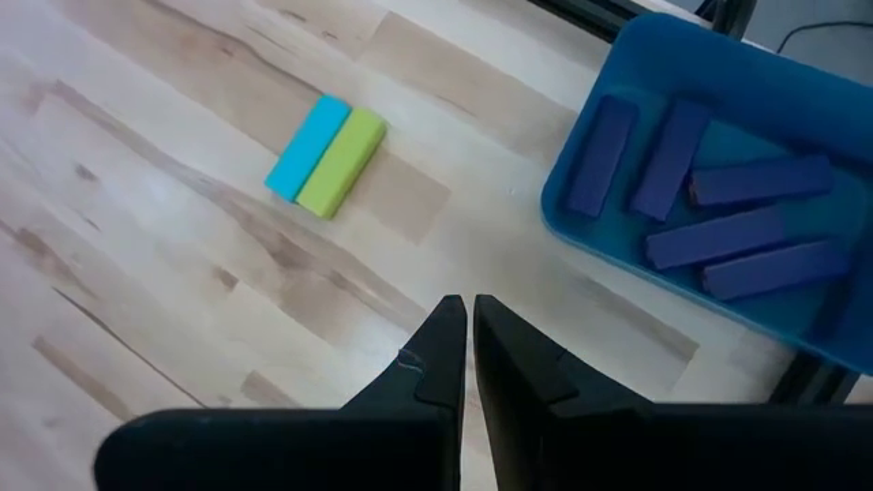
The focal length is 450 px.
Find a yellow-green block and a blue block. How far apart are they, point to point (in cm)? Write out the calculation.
Yellow-green block: at (347, 156), depth ≈ 29.6 cm
Blue block: at (319, 128), depth ≈ 30.0 cm
Difference in the image plane ≈ 2.8 cm
Depth difference = 30.0 - 29.6 = 0.4 cm
Distance = √(difference in the image plane² + depth difference²) = √(2.8² + 0.4²) = 2.8 cm
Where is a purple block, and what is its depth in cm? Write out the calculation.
Position in the image: (734, 233)
Edge pixels: (648, 256), (781, 222)
Size in the image = √((781 - 648)² + (256 - 222)²) = 137 px
Real size ≈ 7.8 cm
Depth = focal length × real size / size in the image = 450 × 7.8 / 137 = 25.6 cm
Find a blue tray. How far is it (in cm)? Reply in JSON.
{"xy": [789, 109], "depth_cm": 24.4}
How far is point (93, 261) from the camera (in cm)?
32.8
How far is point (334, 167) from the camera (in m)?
0.296
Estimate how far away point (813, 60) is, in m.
1.067
